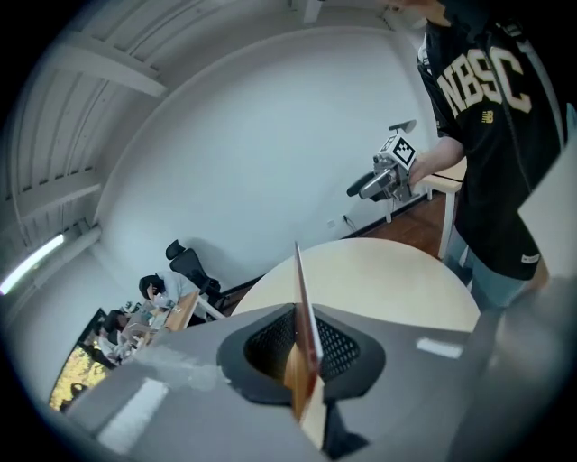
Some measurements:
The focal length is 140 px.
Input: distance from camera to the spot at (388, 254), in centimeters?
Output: 49.8 centimeters.
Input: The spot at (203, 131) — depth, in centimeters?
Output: 103.0 centimeters.
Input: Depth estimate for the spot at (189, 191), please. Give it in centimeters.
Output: 127.6 centimeters.
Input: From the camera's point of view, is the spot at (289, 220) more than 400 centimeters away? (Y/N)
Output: N.
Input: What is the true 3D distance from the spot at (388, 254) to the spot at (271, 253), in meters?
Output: 1.436 meters.
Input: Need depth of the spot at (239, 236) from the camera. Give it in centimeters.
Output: 160.1 centimeters.
